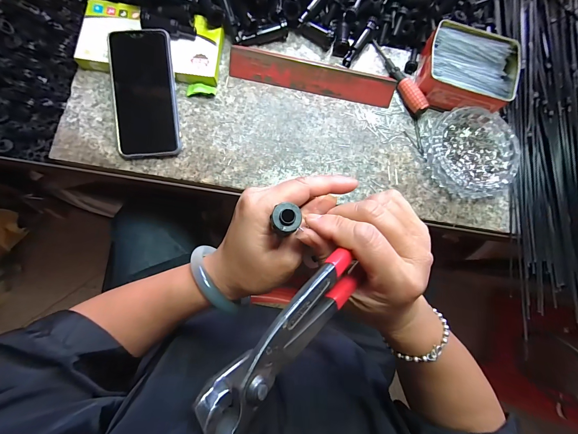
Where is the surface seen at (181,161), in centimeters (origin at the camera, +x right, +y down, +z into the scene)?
(-14.0, -7.2, 35.8)

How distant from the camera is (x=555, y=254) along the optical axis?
1.253ft

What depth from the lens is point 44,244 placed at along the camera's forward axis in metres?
1.042

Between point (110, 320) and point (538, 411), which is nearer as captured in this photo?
point (110, 320)

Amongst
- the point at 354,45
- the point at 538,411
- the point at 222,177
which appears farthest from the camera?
the point at 538,411

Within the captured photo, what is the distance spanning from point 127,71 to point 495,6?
1.828ft

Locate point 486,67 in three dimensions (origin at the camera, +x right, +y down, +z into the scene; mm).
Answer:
(279, -211, 388)

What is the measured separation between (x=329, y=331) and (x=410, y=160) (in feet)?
0.917

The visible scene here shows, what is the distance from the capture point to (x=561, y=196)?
1.303 ft

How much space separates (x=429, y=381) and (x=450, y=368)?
0.082ft

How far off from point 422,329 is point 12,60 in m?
0.558

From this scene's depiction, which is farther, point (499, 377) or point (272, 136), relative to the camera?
point (499, 377)

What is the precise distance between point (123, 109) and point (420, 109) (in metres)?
0.393

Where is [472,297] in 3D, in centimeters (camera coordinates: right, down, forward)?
(73.6, 32.2, 109.8)

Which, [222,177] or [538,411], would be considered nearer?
[222,177]

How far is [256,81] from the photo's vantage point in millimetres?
389

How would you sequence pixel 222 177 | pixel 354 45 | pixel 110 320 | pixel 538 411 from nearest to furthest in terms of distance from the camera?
1. pixel 110 320
2. pixel 222 177
3. pixel 354 45
4. pixel 538 411

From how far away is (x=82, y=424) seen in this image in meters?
0.178

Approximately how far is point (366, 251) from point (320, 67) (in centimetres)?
31.0

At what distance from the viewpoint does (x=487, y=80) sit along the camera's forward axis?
0.384m

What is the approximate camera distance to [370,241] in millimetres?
158

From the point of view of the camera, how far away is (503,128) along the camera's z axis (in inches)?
15.32

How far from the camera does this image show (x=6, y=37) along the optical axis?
1.180 ft
